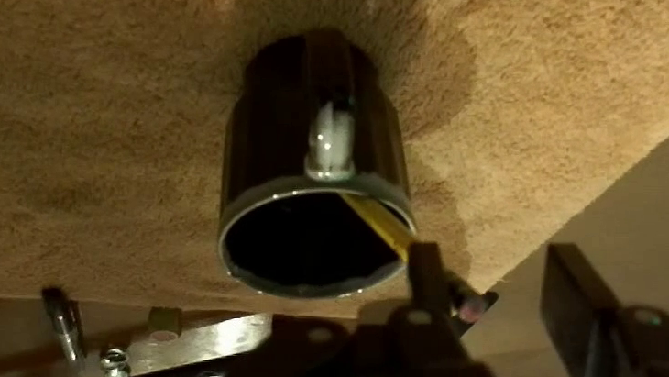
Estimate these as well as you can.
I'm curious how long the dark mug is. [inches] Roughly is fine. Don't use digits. Four inches
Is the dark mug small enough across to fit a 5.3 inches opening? Yes
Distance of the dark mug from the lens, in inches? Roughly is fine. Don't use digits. Eight inches
